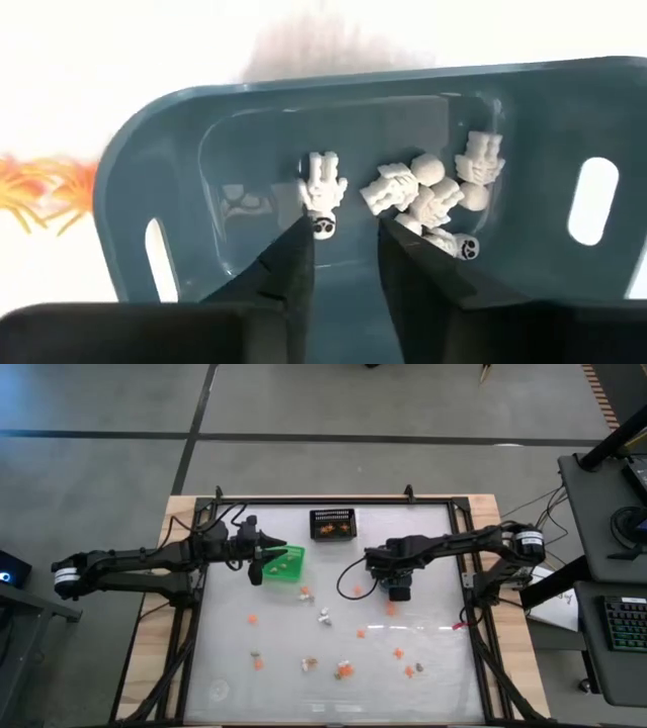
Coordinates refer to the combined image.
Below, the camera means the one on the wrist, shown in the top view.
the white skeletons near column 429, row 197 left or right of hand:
Right
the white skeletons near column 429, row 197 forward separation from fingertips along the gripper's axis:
3 cm
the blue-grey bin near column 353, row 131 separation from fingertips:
4 cm
